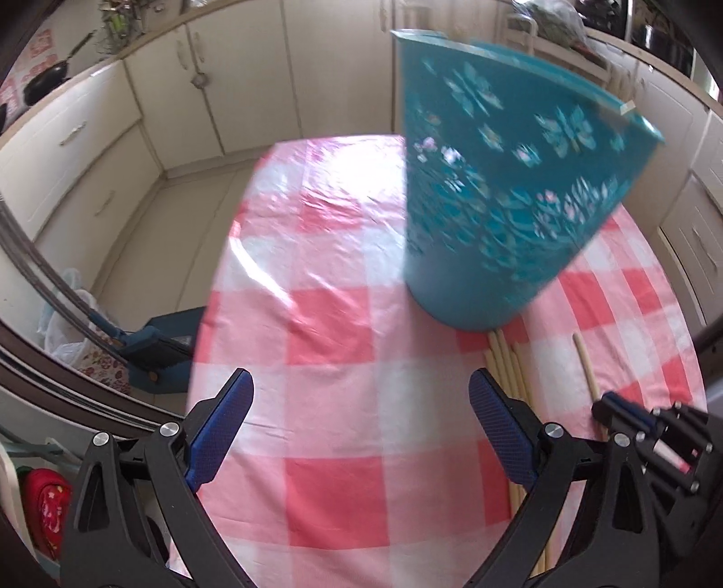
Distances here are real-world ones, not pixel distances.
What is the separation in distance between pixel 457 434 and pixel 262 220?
0.231m

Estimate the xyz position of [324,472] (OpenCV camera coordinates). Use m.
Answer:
(-0.020, 0.100, 0.132)

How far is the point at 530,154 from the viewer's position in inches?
2.53

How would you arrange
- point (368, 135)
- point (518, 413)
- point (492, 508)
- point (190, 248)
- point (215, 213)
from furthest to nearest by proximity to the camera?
1. point (215, 213)
2. point (190, 248)
3. point (368, 135)
4. point (492, 508)
5. point (518, 413)

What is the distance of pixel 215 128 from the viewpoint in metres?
0.920

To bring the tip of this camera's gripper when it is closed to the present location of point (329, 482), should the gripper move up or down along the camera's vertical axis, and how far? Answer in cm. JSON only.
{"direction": "down", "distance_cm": 7.0}

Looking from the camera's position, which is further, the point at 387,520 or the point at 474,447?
the point at 474,447

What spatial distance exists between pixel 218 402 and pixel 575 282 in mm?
273

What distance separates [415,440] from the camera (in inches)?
5.58

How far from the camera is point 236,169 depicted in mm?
1084

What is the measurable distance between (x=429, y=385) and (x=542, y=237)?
108 millimetres

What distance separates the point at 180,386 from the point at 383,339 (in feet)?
1.974

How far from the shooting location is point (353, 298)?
19.5cm

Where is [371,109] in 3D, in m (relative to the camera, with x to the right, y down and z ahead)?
(0.045, -0.719, 0.919)

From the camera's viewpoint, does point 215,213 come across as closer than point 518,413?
No

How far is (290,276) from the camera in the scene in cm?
20.6

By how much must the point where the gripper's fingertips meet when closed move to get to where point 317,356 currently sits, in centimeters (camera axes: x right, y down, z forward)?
(-2.6, 0.5, 4.1)

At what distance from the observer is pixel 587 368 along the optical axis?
0.504 feet

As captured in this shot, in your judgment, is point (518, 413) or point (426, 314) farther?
point (426, 314)

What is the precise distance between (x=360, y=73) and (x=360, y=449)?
1.098m

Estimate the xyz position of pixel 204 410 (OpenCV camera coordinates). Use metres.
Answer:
(-0.053, 0.040, 0.079)

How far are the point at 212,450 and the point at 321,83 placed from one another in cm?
112.2

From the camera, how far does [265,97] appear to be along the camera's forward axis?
0.842 metres

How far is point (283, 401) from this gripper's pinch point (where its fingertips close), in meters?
0.060

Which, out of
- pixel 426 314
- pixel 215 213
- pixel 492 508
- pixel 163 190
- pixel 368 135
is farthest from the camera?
pixel 163 190

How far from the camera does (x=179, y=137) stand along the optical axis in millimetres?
913

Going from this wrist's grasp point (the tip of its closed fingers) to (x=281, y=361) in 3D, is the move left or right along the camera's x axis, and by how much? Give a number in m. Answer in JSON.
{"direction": "left", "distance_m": 0.050}
